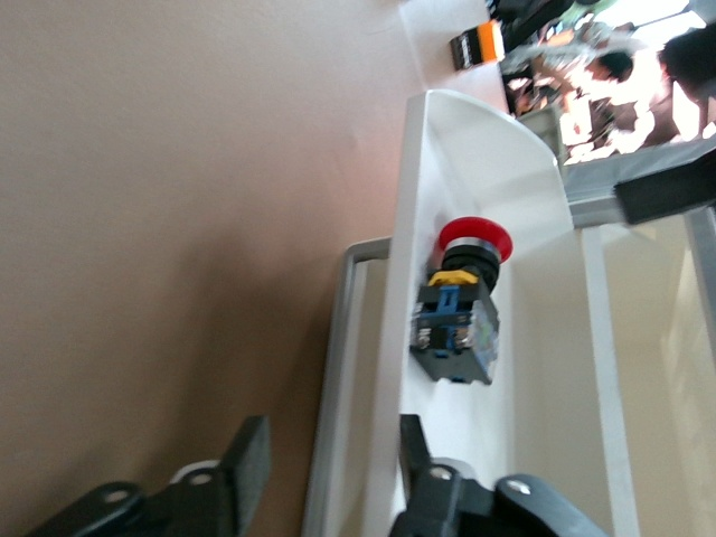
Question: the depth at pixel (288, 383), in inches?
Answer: 13.1 in

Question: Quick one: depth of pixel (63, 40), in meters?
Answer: 0.210 m

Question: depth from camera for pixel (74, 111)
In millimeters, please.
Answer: 212 mm

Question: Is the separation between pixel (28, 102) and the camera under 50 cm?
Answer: yep

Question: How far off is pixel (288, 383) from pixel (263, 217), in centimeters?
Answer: 12.8 cm

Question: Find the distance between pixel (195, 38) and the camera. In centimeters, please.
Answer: 28.4 cm

